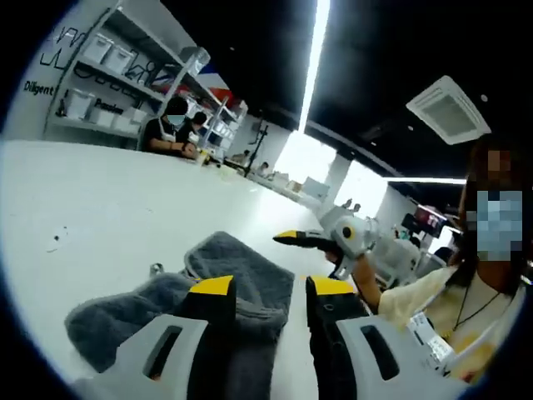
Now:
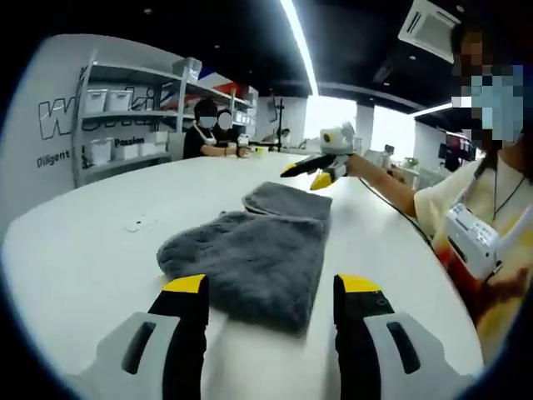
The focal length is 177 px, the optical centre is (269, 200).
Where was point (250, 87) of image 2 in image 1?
[242, 102]
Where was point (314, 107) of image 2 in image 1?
[294, 142]
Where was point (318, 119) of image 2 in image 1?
[294, 156]
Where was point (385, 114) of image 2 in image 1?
[360, 171]
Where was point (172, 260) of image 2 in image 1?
moved
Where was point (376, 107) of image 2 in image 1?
[353, 161]
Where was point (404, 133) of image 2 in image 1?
[372, 193]
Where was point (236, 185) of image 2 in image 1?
[195, 192]
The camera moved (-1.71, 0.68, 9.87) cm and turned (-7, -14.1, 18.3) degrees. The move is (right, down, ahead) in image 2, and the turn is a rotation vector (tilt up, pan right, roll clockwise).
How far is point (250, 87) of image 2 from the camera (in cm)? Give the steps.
In image 1: (242, 102)
Lens distortion: too large to triangulate
Depth ≈ 466.5 cm
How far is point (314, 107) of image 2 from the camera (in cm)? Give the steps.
In image 1: (294, 142)
Lens distortion: too large to triangulate
Depth ≈ 551.9 cm
